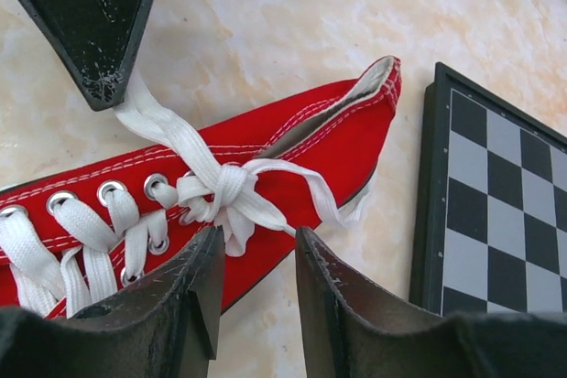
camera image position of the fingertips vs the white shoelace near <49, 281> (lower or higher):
higher
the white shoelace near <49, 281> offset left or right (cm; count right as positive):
-6.7
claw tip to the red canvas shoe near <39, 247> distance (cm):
7.2
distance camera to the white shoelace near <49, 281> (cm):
12.7
